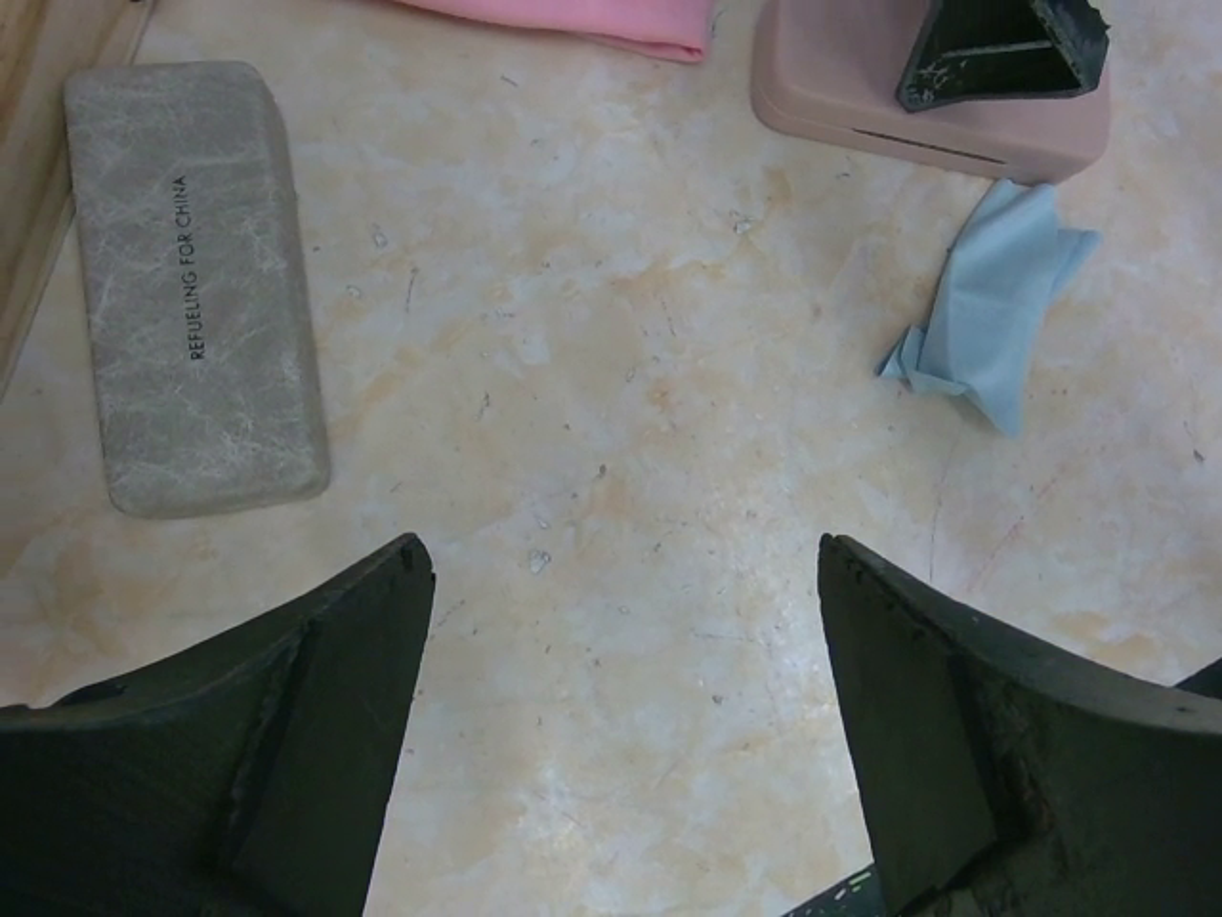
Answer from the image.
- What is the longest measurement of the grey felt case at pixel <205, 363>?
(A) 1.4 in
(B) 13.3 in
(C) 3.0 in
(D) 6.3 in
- D
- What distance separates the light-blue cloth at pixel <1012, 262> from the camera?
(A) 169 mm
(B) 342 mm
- B
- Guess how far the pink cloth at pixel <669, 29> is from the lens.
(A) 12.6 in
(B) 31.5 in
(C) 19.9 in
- A
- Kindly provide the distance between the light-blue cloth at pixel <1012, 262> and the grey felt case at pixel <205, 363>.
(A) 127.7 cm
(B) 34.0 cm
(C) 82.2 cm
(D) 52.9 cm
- B
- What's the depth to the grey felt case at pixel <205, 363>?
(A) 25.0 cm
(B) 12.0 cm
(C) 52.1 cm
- A
